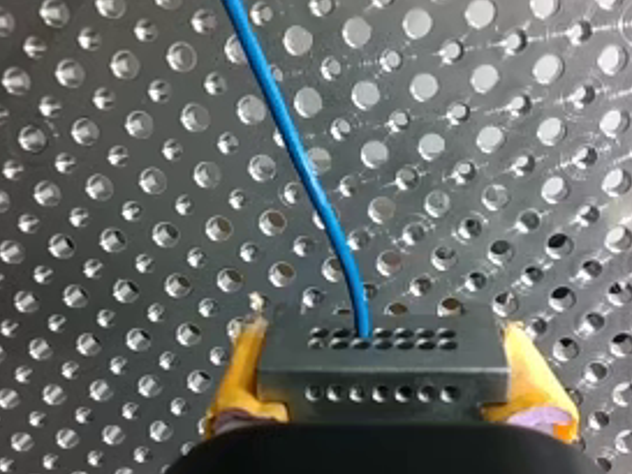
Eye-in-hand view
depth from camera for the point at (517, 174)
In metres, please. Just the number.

0.235

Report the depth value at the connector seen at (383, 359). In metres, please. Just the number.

0.121

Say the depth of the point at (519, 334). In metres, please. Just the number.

0.137

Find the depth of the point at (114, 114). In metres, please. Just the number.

0.251

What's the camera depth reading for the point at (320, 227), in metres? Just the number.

0.250

